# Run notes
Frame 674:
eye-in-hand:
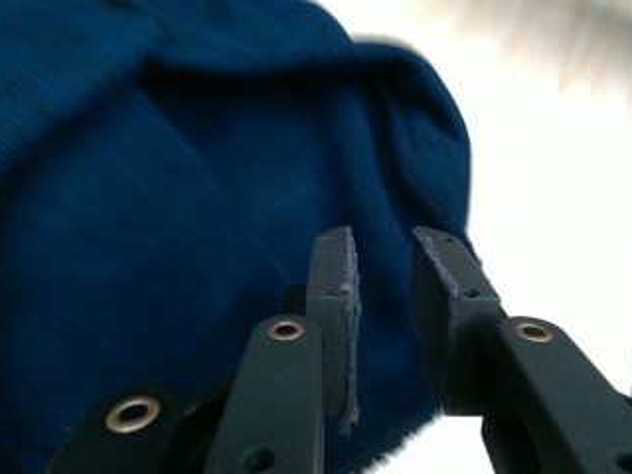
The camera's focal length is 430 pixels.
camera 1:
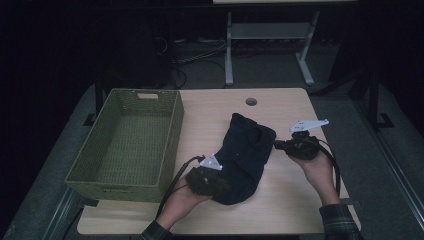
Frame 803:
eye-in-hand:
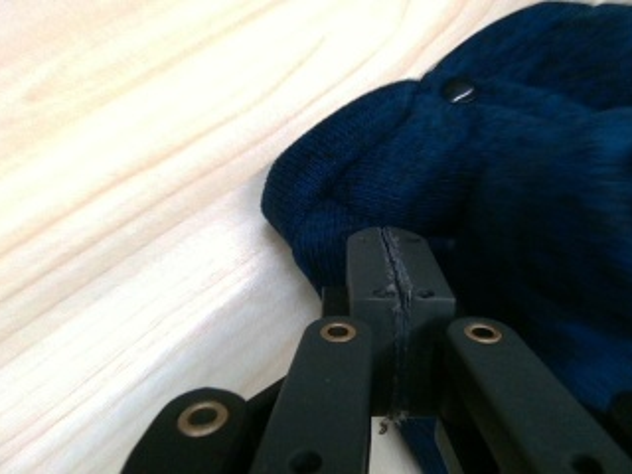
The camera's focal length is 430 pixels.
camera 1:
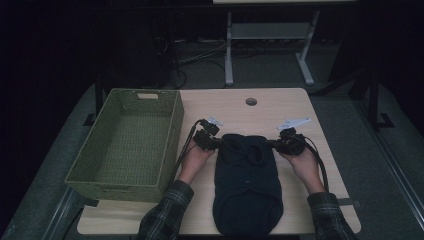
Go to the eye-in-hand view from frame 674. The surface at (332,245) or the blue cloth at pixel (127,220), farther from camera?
The blue cloth at pixel (127,220)
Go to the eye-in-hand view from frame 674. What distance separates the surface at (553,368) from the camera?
Approximately 2 inches
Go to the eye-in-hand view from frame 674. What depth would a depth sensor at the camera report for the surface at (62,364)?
Approximately 4 inches
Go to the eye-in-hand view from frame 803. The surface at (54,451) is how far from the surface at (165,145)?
Approximately 4 inches
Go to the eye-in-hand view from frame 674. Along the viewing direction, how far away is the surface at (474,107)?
Approximately 8 inches
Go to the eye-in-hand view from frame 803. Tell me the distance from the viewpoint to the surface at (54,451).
Approximately 5 inches
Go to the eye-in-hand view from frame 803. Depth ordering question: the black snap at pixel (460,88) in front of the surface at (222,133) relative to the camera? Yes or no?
Yes
